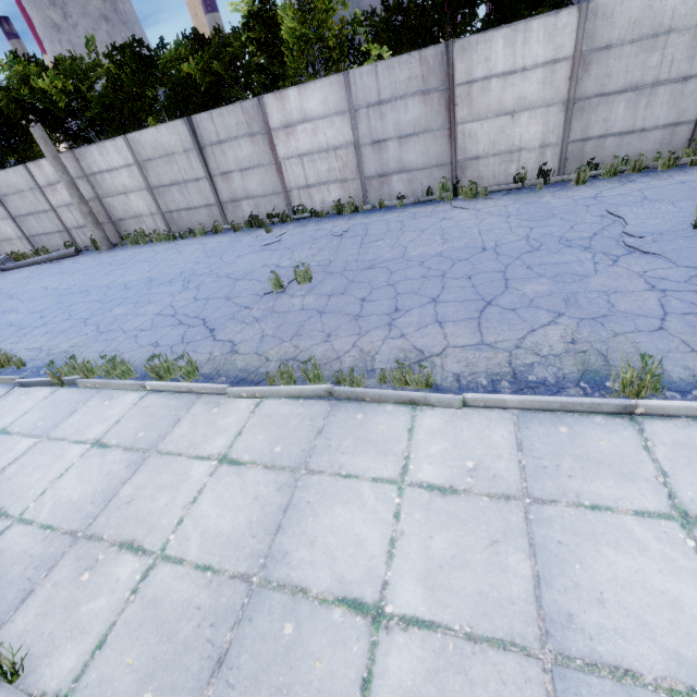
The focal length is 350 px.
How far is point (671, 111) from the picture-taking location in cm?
862

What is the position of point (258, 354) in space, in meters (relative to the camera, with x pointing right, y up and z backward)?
(-1.41, -0.09, -5.48)

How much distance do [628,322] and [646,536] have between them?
2.85 metres

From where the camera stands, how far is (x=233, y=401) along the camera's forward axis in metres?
4.63

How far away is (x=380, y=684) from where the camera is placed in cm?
209

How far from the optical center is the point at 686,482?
2.66m

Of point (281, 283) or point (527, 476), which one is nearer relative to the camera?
point (527, 476)

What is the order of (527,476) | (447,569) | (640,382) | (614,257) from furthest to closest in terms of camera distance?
(614,257)
(640,382)
(527,476)
(447,569)

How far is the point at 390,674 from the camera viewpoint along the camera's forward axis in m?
2.11

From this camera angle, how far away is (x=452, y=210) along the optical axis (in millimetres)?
9641

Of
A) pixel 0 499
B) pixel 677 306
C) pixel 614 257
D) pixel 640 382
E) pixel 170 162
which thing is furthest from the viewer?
pixel 170 162

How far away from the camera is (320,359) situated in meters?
5.01

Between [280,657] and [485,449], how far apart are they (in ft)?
7.41

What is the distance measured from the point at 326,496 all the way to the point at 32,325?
9.93 metres

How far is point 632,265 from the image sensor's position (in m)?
5.40

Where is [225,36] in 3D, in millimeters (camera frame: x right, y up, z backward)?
(-5227, 13311, -14867)

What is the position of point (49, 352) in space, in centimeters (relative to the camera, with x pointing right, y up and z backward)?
(-621, -8, -723)

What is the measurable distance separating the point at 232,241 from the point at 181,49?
8.21 m

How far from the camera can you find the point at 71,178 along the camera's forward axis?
1362cm

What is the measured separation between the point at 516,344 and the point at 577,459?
1.73 meters

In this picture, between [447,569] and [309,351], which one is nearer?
[447,569]

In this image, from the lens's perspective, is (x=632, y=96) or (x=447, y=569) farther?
(x=632, y=96)

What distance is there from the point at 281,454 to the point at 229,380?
1807 millimetres
